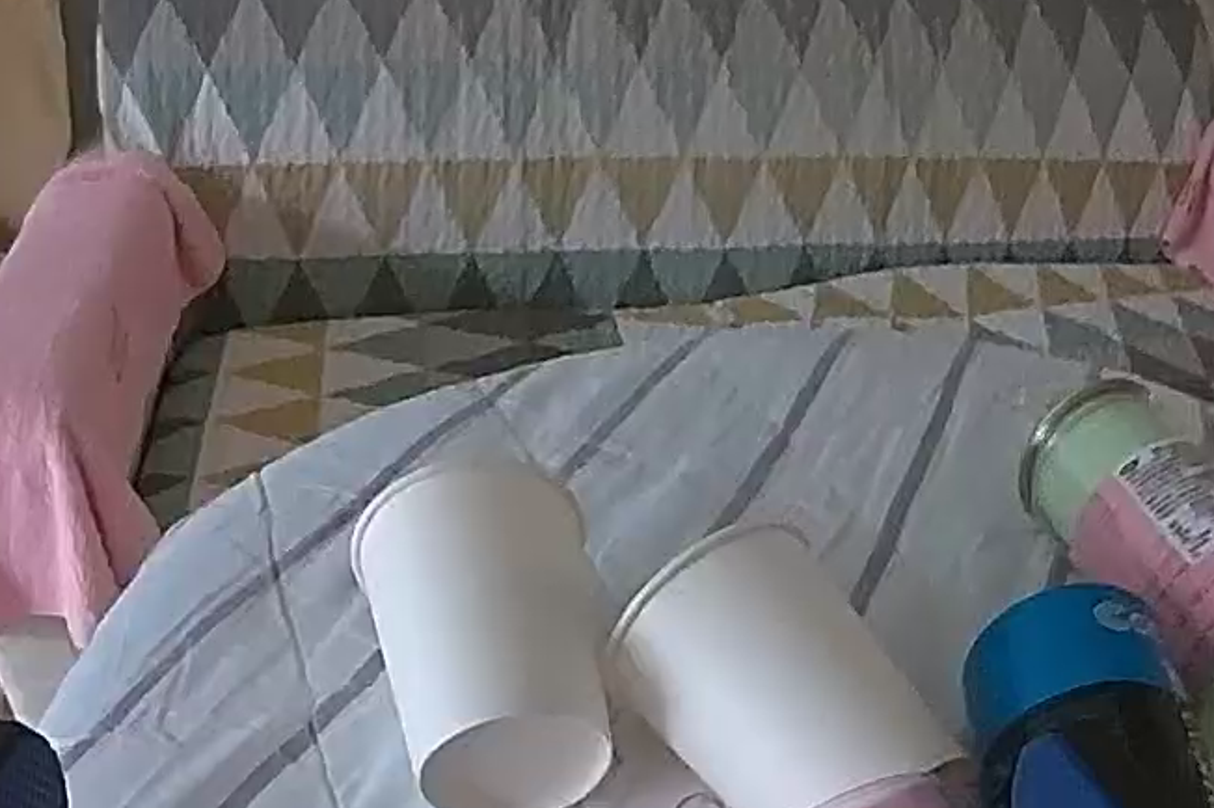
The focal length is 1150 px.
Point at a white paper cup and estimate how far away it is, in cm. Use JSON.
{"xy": [468, 563], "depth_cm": 31.6}
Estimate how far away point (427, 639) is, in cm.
30.2
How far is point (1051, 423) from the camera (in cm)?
39.3
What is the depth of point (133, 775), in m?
0.315
